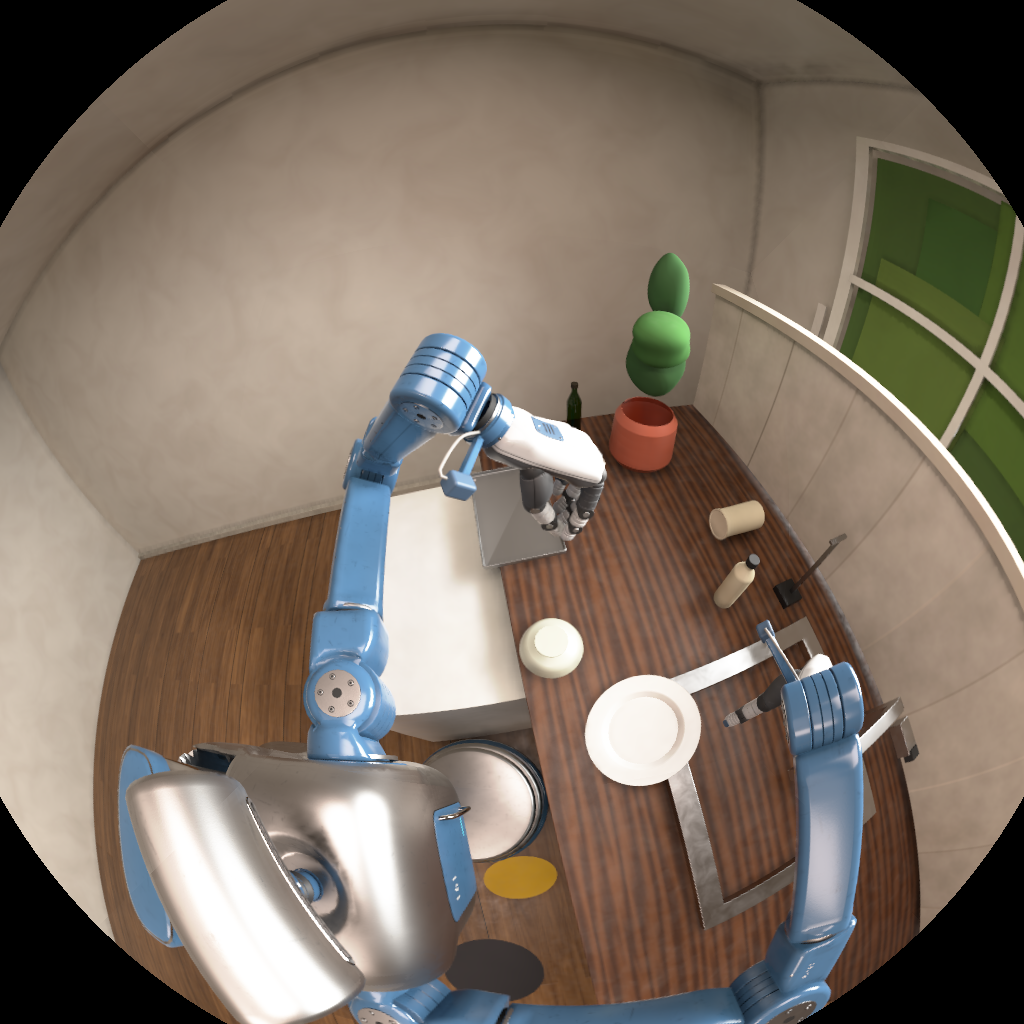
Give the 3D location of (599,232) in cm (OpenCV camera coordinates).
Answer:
(48.0, -153.5, 147.3)

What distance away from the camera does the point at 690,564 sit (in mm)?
1001

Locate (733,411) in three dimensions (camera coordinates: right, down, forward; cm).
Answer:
(91.2, -41.4, 121.7)

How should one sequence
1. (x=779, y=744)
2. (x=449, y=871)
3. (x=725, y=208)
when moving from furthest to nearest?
(x=725, y=208) > (x=779, y=744) > (x=449, y=871)

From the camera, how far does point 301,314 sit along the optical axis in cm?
151.1

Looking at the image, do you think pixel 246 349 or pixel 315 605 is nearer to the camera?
pixel 246 349

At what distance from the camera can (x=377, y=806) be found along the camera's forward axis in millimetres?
260

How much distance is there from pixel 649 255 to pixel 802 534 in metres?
1.729

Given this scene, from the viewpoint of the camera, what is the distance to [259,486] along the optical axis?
7.556ft

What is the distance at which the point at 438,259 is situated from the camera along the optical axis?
1.486m

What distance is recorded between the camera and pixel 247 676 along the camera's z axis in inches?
66.81

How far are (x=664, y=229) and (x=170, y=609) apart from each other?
473.9 centimetres

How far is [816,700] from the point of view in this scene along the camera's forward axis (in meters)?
0.202

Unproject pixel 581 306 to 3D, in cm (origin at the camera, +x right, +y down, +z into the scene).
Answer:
(41.1, -121.4, 181.7)

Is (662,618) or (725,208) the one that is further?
(725,208)

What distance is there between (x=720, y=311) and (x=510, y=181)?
1199 millimetres

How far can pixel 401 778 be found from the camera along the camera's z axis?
12.70 inches

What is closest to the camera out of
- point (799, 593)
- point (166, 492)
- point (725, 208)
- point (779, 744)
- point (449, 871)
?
point (449, 871)

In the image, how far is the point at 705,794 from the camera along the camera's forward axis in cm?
56.8

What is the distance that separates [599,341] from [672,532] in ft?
4.830

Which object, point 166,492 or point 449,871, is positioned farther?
point 166,492

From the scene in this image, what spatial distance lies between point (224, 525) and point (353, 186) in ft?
9.548

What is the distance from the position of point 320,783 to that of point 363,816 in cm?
5.8
